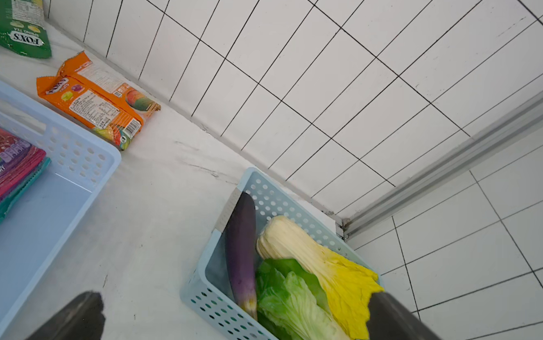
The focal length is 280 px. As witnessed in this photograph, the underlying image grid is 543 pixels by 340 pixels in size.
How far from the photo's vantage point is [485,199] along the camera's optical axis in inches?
20.08

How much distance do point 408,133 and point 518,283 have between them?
0.253 meters

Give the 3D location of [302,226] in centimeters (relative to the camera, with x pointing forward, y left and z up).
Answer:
(49.7, -4.9, -9.0)

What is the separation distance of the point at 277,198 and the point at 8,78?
454 mm

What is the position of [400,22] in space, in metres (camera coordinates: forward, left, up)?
(0.442, -0.196, 0.213)

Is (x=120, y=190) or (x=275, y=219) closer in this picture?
(x=120, y=190)

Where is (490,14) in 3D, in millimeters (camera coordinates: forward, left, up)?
(424, -308, 208)

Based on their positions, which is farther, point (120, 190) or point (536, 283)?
point (536, 283)

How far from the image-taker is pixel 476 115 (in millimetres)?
522

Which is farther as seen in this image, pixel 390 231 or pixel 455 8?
pixel 390 231

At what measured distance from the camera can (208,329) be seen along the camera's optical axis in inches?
14.15

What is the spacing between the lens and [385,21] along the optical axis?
0.443 meters

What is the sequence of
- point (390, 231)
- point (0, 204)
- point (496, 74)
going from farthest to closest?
1. point (390, 231)
2. point (496, 74)
3. point (0, 204)

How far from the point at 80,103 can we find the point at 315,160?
46.2 cm

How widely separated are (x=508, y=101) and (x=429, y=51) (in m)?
0.158

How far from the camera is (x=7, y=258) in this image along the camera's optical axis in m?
0.259

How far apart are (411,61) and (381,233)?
349 mm

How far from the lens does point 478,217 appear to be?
50.5 centimetres

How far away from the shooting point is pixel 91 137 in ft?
0.995

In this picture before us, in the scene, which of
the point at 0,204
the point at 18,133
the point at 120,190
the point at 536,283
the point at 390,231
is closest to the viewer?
the point at 0,204

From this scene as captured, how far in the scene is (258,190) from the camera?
1.574ft

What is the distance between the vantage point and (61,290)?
0.278 m

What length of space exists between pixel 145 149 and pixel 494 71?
57.3 centimetres
